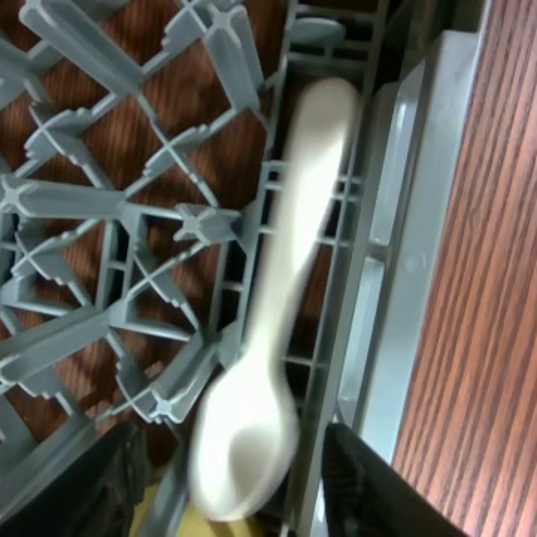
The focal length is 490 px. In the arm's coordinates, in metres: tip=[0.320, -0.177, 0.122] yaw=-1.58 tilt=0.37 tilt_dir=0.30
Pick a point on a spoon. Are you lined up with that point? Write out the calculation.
Spoon: at (272, 319)
Going straight down, the gripper lands at: (259, 330)
Gap right in the picture ≈ 0.005 m
Gap up in the picture ≈ 0.005 m
Picture right, in the arm's axes = (cos(yaw), sin(yaw)) = (cos(-1.58), sin(-1.58)) = (-0.009, -1.000)
Picture up, in the arm's axes = (-sin(yaw), cos(yaw)) = (1.000, -0.009)
Move = gap right · picture right + gap up · picture up = 0.005 · (-0.009, -1.000) + 0.005 · (1.000, -0.009) = (0.005, -0.005) m
Target = tip + move = (0.320, -0.177) + (0.005, -0.005) = (0.325, -0.182) m
Length of the move = √(0.005² + (-0.005)²) = 0.007 m
Lined up (within 0.02 m)? 0.007 < 0.02, so yes
